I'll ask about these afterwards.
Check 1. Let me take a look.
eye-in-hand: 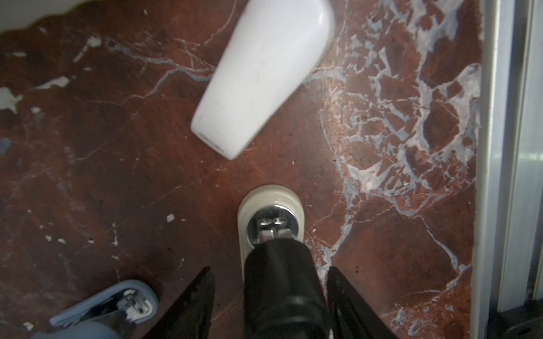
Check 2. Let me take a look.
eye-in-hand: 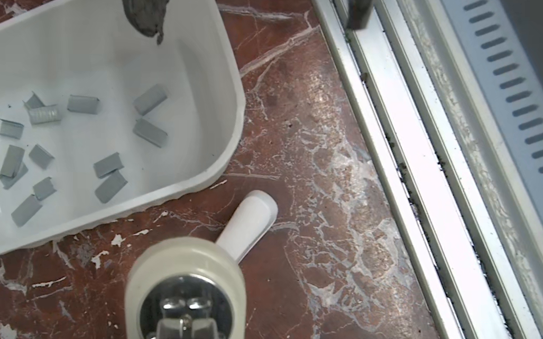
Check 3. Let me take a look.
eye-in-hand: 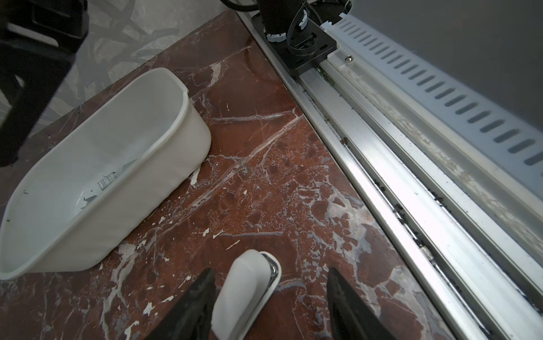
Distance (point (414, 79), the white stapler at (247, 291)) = 0.239 meters
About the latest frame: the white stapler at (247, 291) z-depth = 0.122 meters
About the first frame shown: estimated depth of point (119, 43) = 0.081 meters
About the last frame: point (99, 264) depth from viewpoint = 0.227 meters
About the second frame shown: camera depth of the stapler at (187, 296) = 0.094 meters
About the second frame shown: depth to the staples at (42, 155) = 0.290 meters
